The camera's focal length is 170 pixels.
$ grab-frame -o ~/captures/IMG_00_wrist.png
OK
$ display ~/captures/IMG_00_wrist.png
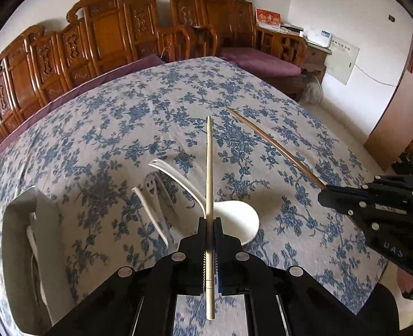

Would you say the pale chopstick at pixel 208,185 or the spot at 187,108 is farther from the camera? the spot at 187,108
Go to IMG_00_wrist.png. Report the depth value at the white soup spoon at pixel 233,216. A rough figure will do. around 18 centimeters
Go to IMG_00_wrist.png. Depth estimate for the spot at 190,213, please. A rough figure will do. around 20 centimeters
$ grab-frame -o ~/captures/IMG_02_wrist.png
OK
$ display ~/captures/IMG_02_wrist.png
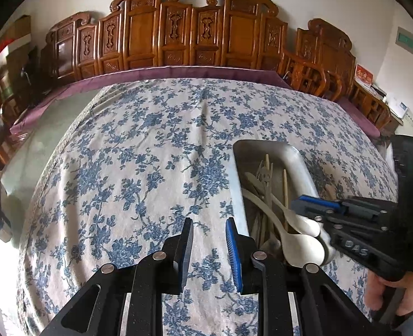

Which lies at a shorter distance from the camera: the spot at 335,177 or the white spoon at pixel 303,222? the white spoon at pixel 303,222
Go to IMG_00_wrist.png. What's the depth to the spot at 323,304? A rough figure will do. around 4 centimeters
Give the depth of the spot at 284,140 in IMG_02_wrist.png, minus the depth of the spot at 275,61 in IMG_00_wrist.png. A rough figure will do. -51 centimeters
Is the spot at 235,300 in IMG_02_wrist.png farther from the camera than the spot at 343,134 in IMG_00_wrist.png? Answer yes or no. no
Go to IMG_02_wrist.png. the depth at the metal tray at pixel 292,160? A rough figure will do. around 28 centimeters
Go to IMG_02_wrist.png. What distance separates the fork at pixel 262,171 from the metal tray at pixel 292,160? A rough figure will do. around 6 centimeters
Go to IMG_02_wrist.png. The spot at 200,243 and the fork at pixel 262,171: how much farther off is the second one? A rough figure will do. around 6 centimeters
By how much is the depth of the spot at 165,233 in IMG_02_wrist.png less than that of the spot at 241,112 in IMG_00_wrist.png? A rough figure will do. 11 centimeters
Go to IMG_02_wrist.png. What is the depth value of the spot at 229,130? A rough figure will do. around 37 centimeters
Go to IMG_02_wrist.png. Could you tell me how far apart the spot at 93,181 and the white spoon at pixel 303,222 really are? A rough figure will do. around 35 centimeters
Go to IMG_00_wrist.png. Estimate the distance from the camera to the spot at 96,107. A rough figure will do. around 37 centimeters
